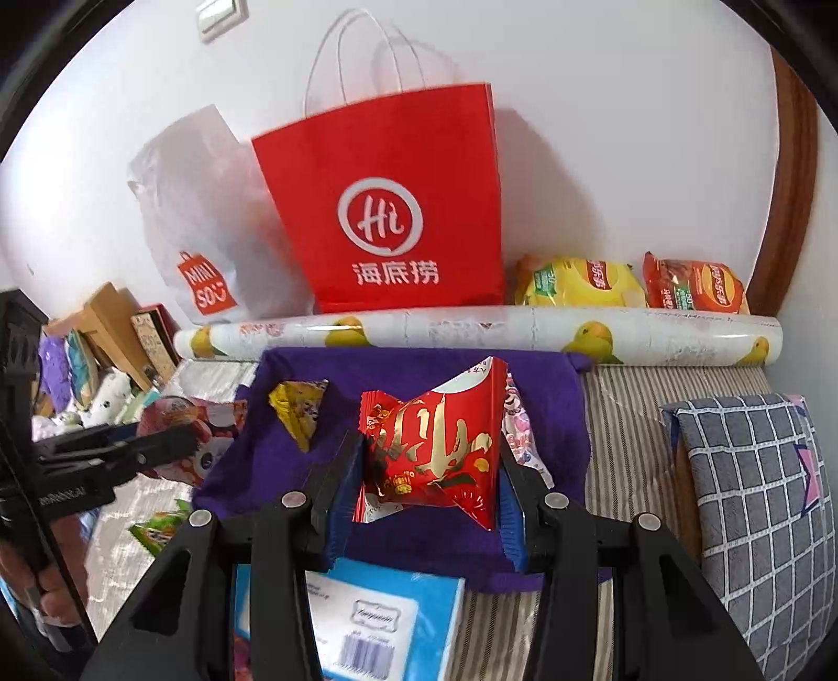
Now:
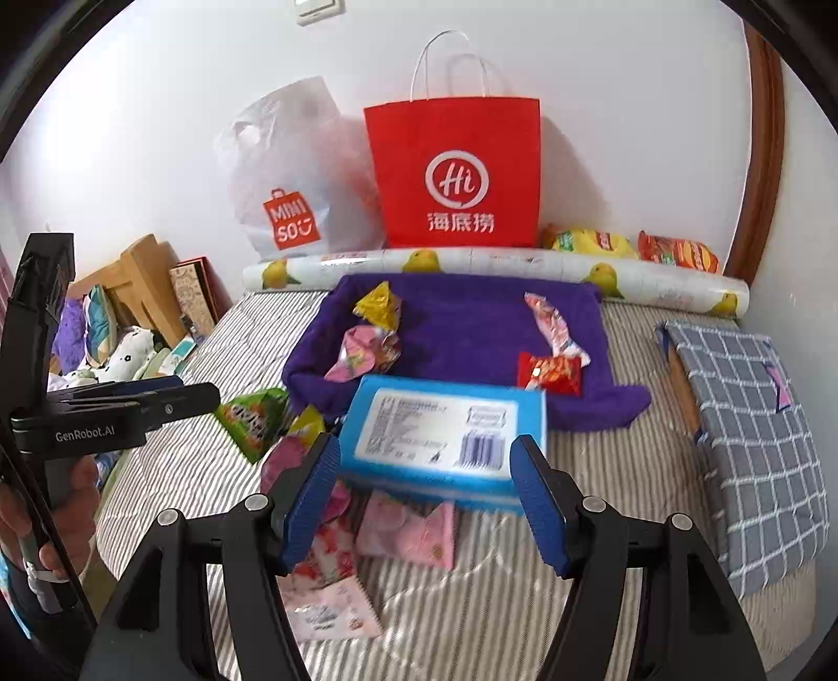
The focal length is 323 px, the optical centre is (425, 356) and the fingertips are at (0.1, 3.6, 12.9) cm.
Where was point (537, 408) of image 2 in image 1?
[451, 595]
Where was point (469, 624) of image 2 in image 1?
out of view
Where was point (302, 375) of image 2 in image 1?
[209, 499]
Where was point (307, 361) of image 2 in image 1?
[214, 478]
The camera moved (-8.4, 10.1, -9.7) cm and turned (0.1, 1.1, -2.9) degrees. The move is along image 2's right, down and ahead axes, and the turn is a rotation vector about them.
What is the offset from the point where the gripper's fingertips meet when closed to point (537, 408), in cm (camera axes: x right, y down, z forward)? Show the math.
In image 1: (451, 595)
Lens distortion: too large to triangulate
Estimated depth ≈ 23.6 cm
Right of the camera ≈ 8.6 cm
Down from the camera ≈ 4.0 cm
Offset = (right, down, depth) − fingertips = (8.6, 4.0, 23.6) − (0.1, 3.6, 12.9) = (8.5, 0.4, 10.7) cm
Between the fingers? no
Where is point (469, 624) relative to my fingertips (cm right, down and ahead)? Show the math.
In image 1: out of view, so can't triangulate
Estimated depth ≈ 17.2 cm
Right of the camera ≈ 3.2 cm
Down from the camera ≈ 19.5 cm
Offset = (right, down, depth) − fingertips = (3.2, 19.5, 17.2) − (0.1, 3.6, 12.9) = (3.1, 15.9, 4.3) cm
Between the fingers? no
